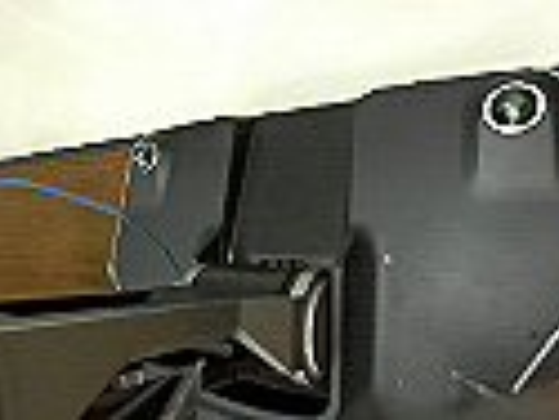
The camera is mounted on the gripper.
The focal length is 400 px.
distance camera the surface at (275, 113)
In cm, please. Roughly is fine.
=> Roughly 65 cm from the viewpoint.
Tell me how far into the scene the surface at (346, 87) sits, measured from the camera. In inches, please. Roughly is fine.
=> Maybe 32 in.
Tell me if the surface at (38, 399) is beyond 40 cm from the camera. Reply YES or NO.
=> NO
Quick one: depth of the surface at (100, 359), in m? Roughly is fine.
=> Maybe 0.21 m.
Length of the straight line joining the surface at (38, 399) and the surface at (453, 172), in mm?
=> roughly 428 mm
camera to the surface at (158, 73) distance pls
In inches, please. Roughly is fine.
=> About 42 in.
